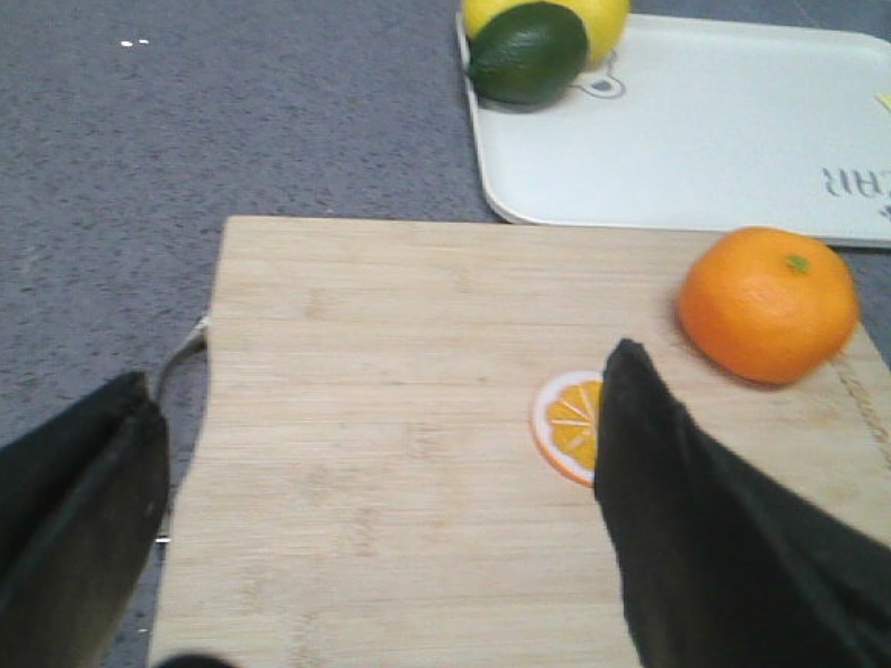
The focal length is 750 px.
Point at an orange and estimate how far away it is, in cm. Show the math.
Pixel: (767, 304)
Endpoints: (713, 361), (827, 247)
Apparent size = √((827 - 713)² + (361 - 247)²) = 161 px
Real size ≈ 7.2 cm
Distance from the camera = focal length · real size / apparent size = 750 · 7.2 / 161 = 33.5 cm
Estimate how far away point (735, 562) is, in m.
0.08
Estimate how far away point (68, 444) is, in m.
0.09
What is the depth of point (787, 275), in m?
0.33
